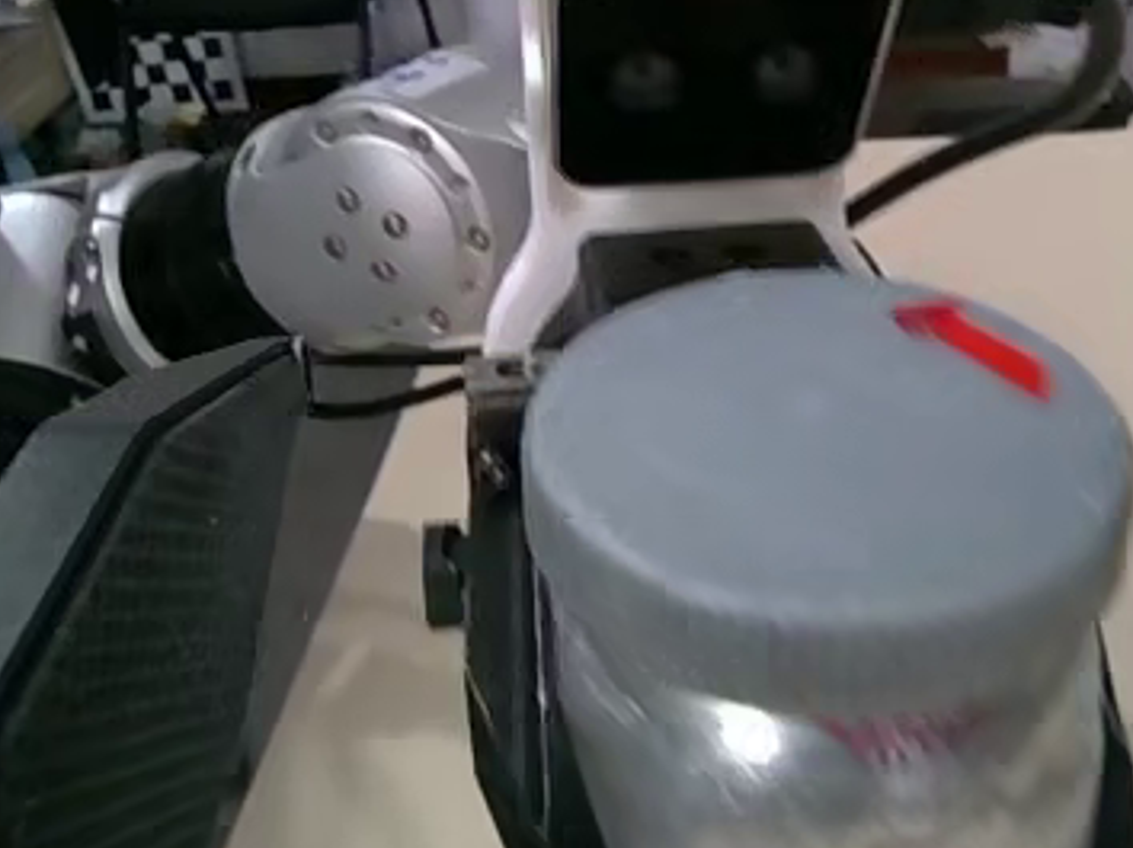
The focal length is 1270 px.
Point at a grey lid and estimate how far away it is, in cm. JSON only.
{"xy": [798, 504], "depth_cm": 8.6}
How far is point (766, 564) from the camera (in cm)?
8.3
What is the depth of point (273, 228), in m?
0.290
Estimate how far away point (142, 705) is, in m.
0.070
